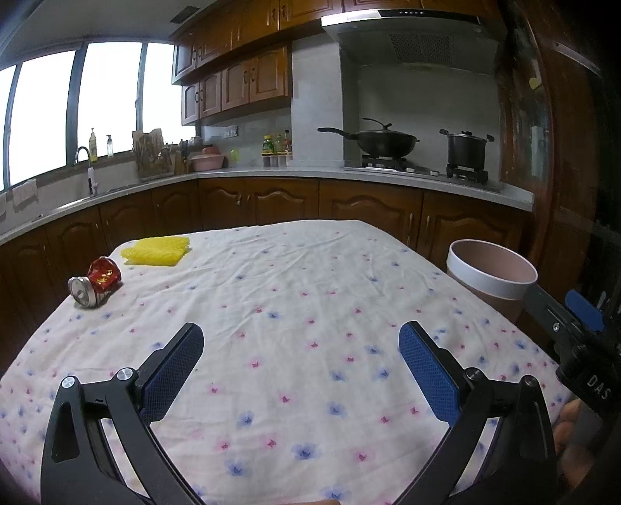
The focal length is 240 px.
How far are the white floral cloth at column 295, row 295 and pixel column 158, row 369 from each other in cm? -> 24.5
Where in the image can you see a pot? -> column 466, row 146
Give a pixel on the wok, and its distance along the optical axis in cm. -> column 382, row 140, 99.1 cm
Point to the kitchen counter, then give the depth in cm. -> column 272, row 173, 112.8 cm
